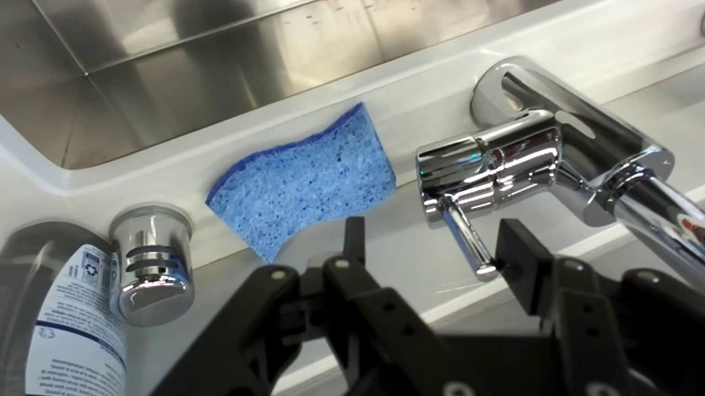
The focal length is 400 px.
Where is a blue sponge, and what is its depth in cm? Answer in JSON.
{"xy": [316, 179], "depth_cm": 25.3}
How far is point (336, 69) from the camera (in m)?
0.365
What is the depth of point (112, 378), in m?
0.195
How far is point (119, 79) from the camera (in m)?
0.337
